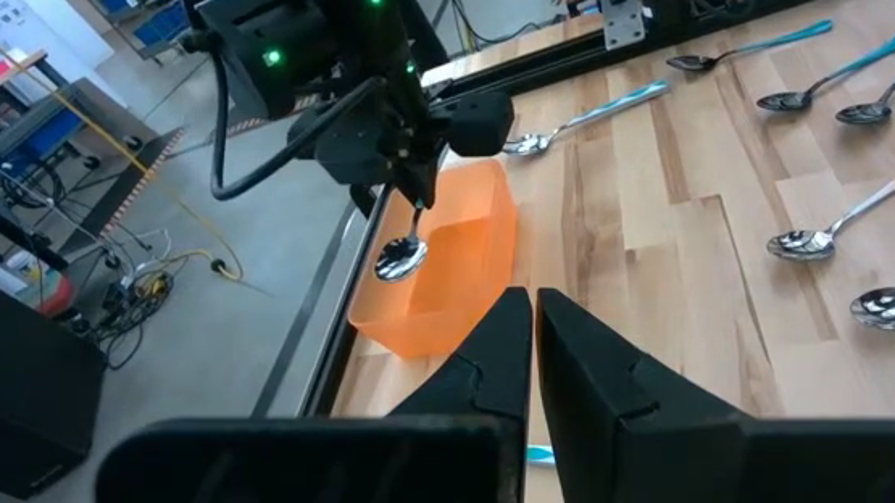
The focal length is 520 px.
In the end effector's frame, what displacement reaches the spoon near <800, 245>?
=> Right: 21.5 centimetres, down: 9.1 centimetres, forward: 24.7 centimetres.
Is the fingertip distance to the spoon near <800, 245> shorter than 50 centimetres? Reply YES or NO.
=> YES.
